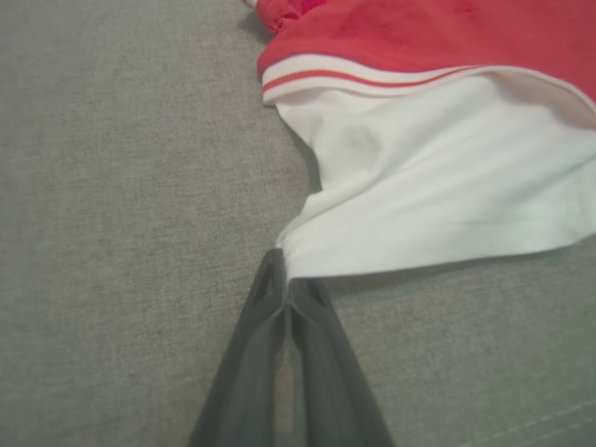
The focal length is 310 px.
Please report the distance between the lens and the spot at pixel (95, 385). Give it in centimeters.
8.8

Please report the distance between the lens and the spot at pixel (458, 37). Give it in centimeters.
14.8

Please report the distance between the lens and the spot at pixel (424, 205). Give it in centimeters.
11.0

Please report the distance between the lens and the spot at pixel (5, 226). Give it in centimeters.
10.3

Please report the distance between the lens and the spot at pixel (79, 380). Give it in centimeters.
8.8

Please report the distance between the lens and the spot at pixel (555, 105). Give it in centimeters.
13.0

